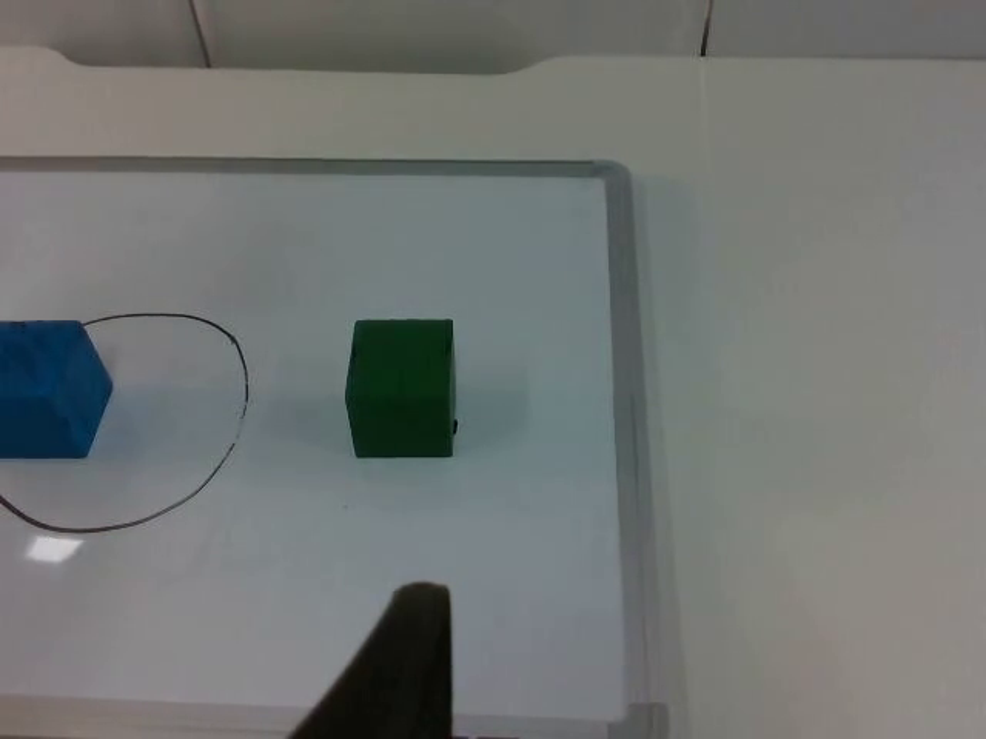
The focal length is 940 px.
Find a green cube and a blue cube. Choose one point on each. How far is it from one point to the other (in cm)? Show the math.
Green cube: pixel (402, 390), depth ≈ 43.8 cm
Blue cube: pixel (46, 410), depth ≈ 44.5 cm
Difference across the image ≈ 16.7 cm
Depth difference = 44.5 − 43.8 = 0.7 cm
Distance = √(difference across the image² + depth difference²) = √(16.7² + 0.7²) = 16.7 cm
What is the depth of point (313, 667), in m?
0.403
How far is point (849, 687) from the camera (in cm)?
39.4
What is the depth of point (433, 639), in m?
0.099
